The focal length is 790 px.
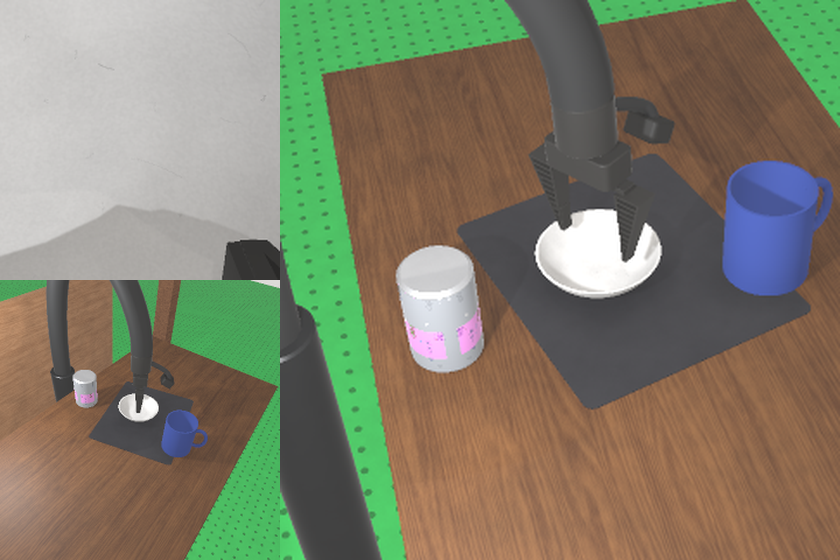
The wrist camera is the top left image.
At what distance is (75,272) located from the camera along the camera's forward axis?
165mm

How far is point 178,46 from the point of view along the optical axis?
0.141 meters

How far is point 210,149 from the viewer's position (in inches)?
5.91

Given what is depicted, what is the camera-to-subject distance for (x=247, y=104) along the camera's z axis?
141 mm

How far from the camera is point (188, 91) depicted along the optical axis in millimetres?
146

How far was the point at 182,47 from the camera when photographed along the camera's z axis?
0.141m
